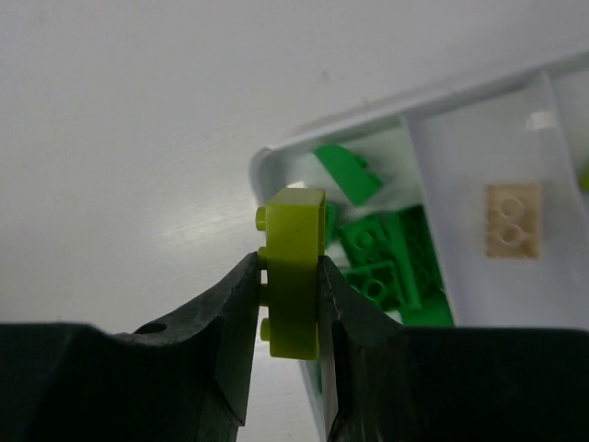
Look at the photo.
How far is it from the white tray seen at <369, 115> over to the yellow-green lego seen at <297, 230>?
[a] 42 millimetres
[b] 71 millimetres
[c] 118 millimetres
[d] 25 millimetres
c
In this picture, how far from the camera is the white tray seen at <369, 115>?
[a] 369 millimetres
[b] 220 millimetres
b
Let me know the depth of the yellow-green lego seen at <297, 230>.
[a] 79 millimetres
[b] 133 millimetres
b
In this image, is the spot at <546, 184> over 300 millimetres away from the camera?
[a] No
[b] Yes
a
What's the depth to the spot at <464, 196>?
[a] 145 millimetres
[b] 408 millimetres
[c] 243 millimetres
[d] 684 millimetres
c
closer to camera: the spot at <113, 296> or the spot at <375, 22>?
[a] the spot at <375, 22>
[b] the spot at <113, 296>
a
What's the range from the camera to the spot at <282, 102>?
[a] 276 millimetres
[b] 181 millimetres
a
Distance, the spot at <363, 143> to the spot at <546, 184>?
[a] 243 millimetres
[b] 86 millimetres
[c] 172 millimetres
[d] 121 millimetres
d
